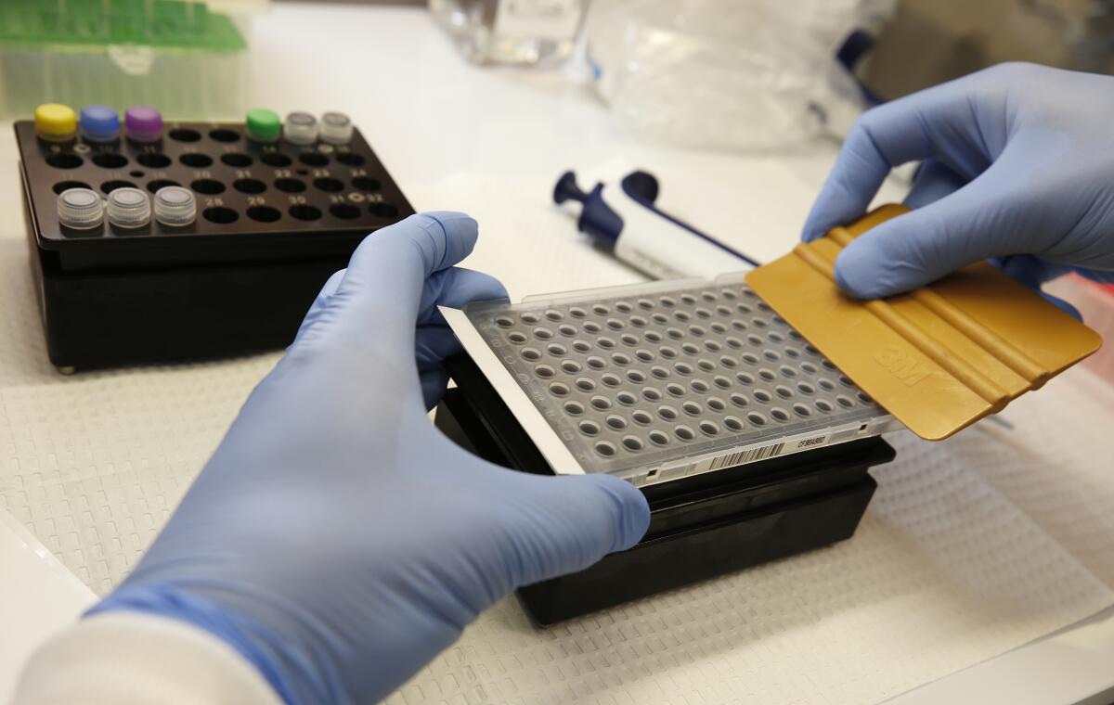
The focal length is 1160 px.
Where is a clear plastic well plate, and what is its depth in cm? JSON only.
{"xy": [663, 378], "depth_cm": 42.0}
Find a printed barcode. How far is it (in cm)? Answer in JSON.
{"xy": [745, 456], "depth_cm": 39.8}
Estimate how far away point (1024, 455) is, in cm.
56.0
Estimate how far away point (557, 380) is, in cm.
40.2
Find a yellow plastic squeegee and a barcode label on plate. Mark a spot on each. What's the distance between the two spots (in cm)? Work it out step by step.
Yellow plastic squeegee: at (926, 335), depth ≈ 45.0 cm
Barcode label on plate: at (761, 453), depth ≈ 40.1 cm
Difference in the image plane ≈ 8.4 cm
Depth difference = 45.0 − 40.1 = 4.9 cm
Distance = √(difference in the image plane² + depth difference²) = √(8.4² + 4.9²) = 9.7 cm
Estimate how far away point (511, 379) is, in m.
0.396
